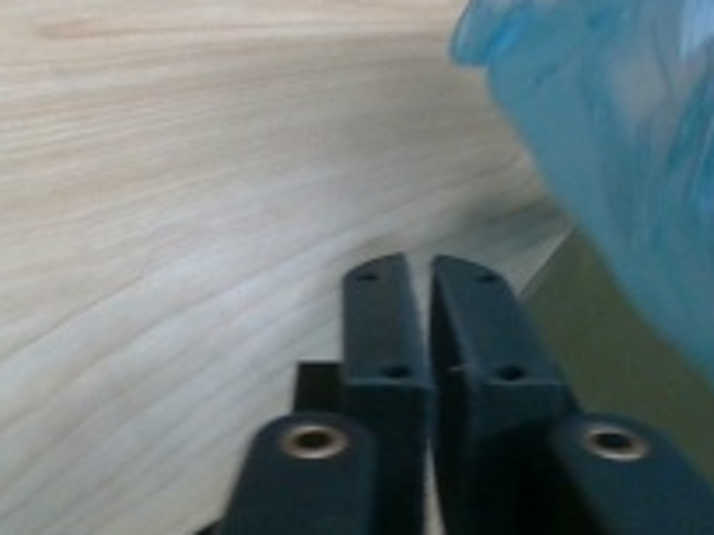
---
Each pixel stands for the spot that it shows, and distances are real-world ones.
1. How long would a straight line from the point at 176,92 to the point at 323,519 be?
8.1 inches
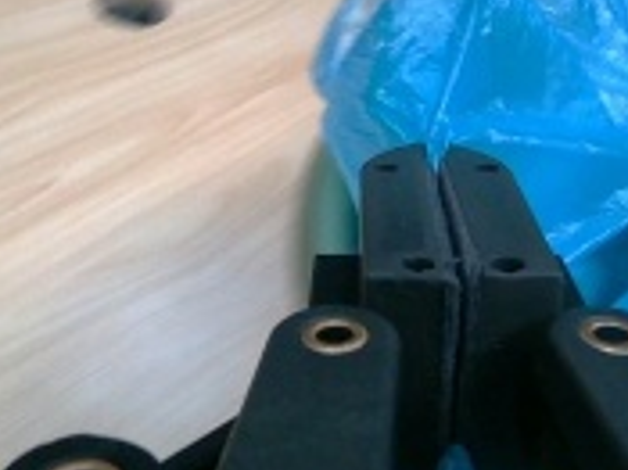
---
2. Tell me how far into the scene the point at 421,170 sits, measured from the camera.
4.4 inches
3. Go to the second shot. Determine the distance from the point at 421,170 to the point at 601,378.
2.0 inches
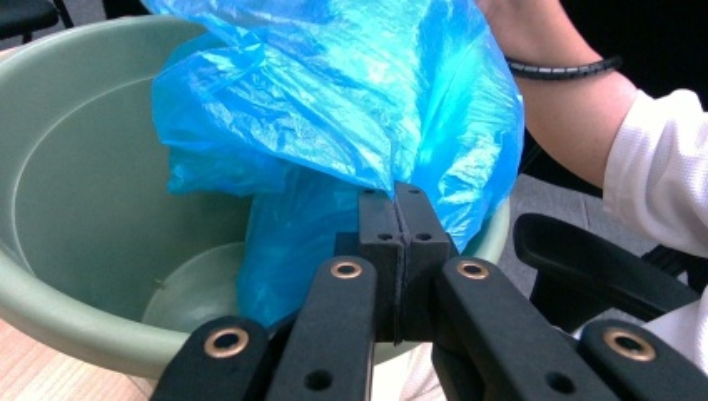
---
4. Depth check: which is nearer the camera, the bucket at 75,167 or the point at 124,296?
the bucket at 75,167
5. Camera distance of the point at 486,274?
2.8 inches
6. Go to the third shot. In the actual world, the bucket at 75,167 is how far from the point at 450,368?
7.9 inches
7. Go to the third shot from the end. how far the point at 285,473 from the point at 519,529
1.1 inches
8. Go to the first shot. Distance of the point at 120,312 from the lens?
7.6 inches
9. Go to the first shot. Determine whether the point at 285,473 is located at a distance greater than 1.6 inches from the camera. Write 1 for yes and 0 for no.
1
